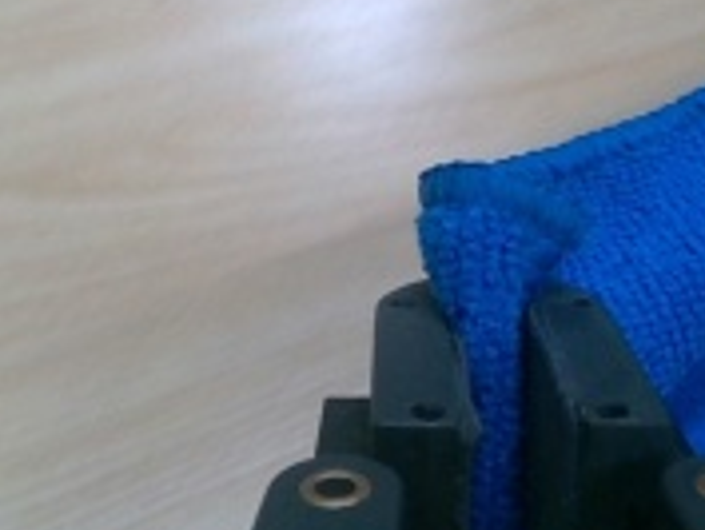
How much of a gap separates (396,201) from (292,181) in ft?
0.081

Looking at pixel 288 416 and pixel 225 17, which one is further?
pixel 225 17

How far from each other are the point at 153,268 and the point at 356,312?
0.145ft

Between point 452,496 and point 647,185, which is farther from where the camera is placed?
point 647,185

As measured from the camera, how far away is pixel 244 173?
0.205 metres

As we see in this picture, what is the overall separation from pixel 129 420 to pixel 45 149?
75 millimetres

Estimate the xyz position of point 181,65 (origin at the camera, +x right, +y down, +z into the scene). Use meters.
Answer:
(-0.044, -0.051, 0.226)

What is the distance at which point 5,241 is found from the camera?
18.7 cm

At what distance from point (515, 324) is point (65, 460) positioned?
0.318 feet

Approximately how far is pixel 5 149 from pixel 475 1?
0.448 feet

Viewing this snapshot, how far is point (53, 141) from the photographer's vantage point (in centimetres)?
20.6

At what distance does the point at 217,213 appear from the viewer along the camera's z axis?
197 mm

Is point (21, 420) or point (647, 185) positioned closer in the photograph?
point (647, 185)

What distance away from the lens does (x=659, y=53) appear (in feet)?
0.817

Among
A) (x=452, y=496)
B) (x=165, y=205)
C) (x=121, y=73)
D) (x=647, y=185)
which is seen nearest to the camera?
(x=452, y=496)

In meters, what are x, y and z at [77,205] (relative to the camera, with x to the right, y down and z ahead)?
(-0.060, -0.013, 0.195)

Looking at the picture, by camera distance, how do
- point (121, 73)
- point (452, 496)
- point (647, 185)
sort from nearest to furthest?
1. point (452, 496)
2. point (647, 185)
3. point (121, 73)

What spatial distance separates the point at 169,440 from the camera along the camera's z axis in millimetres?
162

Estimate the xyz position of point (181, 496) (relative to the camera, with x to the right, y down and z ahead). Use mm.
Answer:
(-31, 42, 156)

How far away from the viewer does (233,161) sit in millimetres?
207

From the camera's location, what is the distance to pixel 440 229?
105 millimetres

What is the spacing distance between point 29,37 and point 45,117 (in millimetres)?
30

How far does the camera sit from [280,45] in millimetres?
235
